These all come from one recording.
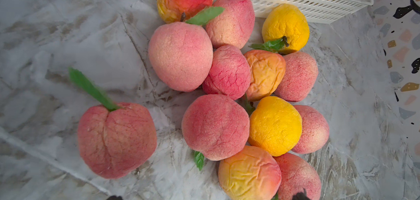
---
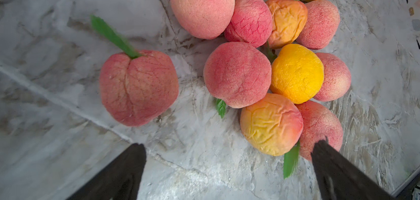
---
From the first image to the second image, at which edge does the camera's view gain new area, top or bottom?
Bottom
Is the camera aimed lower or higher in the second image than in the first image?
Lower
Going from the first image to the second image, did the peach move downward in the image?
No
